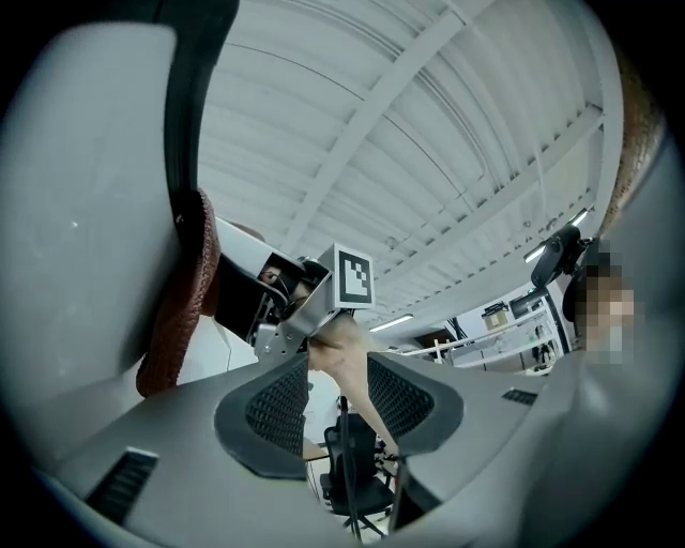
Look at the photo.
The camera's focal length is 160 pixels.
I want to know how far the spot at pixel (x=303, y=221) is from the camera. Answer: 1.39m
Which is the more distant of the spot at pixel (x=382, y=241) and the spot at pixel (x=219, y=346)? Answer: the spot at pixel (x=219, y=346)
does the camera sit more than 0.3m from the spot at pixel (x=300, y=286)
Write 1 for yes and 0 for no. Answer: 0
